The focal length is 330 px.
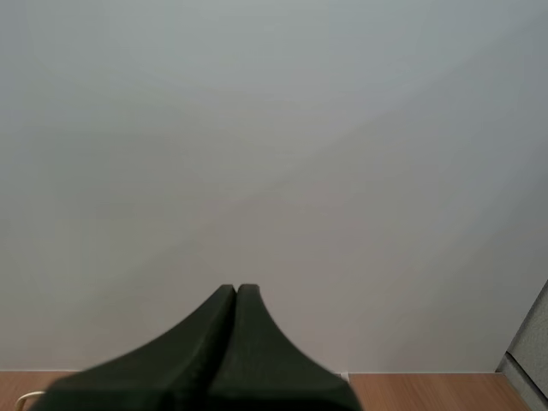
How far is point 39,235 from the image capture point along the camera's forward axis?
399 millimetres

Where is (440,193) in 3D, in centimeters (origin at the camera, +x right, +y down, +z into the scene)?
(19.0, -1.7, 38.1)

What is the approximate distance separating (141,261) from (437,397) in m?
0.487

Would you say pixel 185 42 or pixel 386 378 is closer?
pixel 185 42

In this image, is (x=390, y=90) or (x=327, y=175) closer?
(x=390, y=90)

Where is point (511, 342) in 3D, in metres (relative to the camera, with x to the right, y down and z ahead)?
(0.375, 0.212, 0.523)

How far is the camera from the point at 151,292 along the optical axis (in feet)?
1.475

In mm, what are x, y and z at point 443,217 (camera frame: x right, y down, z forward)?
(201, 11, 398)

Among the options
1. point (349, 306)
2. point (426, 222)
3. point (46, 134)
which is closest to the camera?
point (46, 134)

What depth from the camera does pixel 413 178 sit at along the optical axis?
1.217 feet

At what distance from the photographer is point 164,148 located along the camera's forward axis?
1.148 feet

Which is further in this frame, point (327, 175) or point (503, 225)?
point (503, 225)

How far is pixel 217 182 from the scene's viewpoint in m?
0.370

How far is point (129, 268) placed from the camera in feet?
1.405

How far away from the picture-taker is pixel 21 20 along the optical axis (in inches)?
11.40

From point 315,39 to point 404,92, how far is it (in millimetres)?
102

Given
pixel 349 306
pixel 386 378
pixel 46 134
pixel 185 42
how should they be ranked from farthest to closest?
pixel 386 378, pixel 349 306, pixel 46 134, pixel 185 42

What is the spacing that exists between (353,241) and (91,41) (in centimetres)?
34.6

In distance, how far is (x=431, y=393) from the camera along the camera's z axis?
0.517 metres

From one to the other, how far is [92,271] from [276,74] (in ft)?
1.106

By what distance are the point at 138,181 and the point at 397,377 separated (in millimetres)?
500

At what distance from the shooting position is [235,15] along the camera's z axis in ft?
0.956

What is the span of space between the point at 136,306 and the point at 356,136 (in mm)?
370
